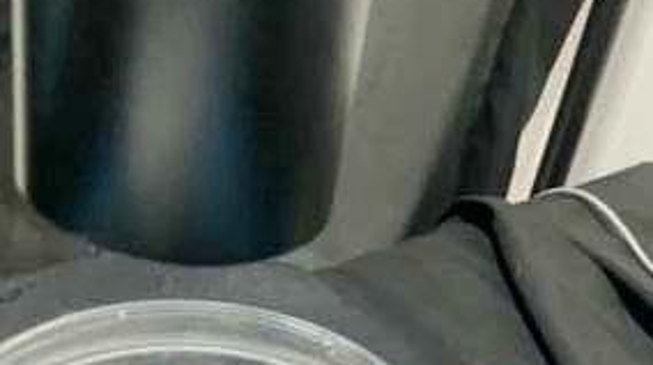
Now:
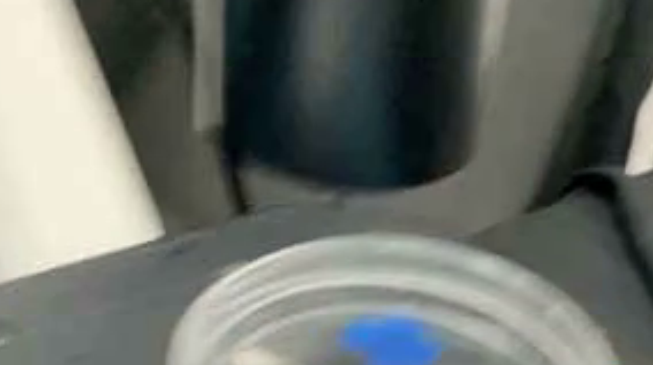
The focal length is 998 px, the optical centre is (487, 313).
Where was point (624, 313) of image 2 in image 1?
[500, 346]
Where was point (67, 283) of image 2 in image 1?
out of view
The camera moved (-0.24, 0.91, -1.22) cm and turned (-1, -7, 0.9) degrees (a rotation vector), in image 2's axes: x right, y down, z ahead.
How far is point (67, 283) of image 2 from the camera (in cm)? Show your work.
Same point in image 1: out of view, so can't triangulate
Depth ≈ 24.7 cm
